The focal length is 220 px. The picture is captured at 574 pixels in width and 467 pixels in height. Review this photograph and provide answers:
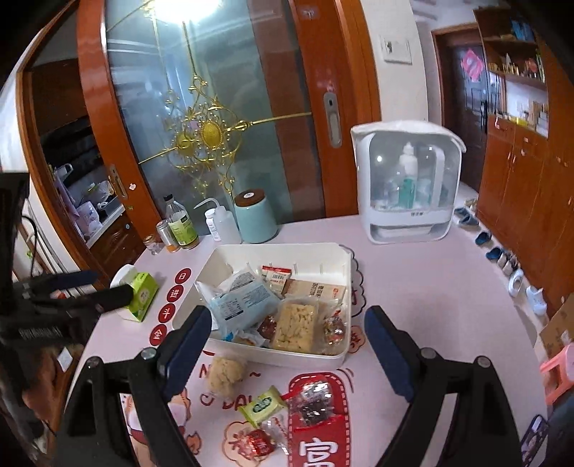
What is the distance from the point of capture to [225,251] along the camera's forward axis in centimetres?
52.6

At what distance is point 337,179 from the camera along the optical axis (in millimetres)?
635

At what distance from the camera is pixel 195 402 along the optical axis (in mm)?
303

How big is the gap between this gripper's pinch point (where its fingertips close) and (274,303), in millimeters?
310

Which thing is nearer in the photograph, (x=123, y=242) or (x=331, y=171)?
(x=331, y=171)

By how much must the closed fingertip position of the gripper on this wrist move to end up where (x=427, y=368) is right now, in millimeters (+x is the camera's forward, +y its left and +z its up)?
(-67, -53, -10)

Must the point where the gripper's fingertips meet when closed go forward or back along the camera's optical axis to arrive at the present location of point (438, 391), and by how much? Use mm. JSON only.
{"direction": "back", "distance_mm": 80}

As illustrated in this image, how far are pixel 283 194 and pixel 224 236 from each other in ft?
0.774

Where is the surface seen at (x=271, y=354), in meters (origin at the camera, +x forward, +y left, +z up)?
(0.301, 0.025, -0.161)

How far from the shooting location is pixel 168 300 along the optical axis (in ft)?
1.722

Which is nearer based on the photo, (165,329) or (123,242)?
(165,329)

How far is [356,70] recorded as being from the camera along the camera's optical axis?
1.341ft

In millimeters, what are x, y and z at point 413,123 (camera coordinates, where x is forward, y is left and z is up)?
(375, -282, 278)

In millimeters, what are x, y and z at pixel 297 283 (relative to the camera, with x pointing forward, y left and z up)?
(485, -21, -80)

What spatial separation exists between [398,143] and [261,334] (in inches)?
19.53

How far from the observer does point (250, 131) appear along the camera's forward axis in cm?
56.9

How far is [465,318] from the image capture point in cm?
32.4

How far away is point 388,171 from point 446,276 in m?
0.283

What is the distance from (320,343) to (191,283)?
0.395 m

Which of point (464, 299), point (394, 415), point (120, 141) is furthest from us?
point (120, 141)

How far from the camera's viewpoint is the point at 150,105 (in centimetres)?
49.0

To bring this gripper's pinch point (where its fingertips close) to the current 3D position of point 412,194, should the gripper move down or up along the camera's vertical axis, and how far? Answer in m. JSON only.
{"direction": "up", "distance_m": 0.163}

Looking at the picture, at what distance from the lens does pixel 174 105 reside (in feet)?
1.648

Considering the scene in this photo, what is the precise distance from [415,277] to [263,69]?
2.181ft

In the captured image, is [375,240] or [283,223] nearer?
[375,240]

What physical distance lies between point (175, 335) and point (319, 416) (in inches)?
11.42

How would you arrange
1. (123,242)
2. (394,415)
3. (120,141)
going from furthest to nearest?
(123,242) → (120,141) → (394,415)
